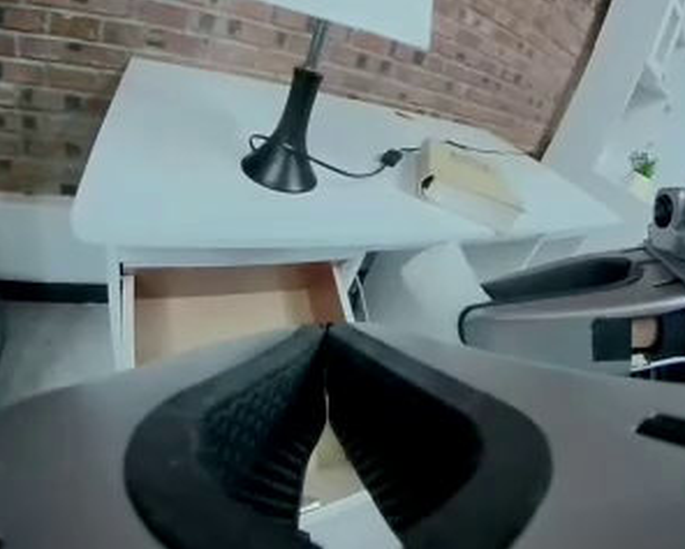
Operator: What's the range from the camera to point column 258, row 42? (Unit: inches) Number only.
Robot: 26.8
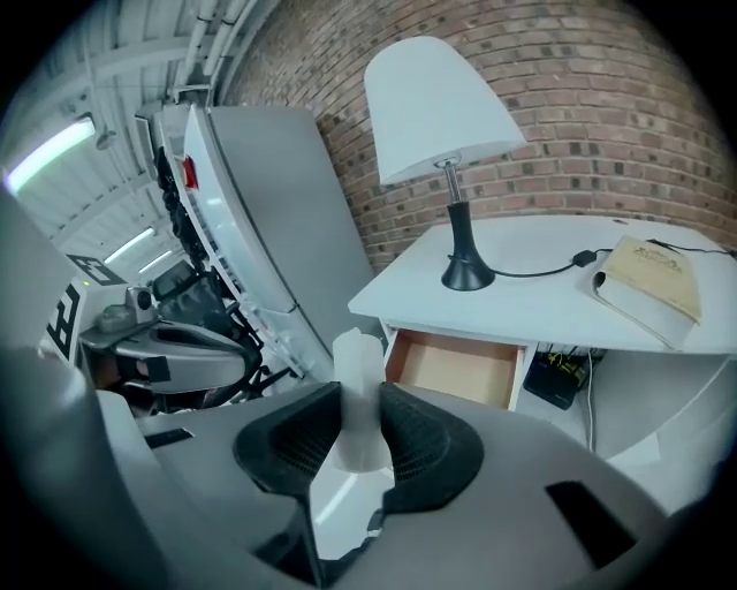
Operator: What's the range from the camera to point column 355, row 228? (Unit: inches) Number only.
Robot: 34.8
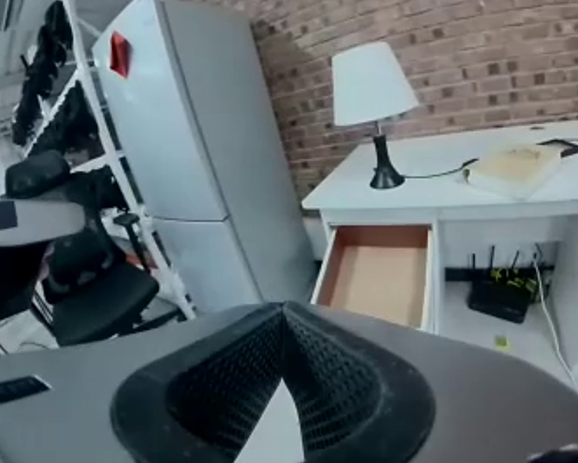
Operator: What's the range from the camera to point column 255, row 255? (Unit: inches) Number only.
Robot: 44.7
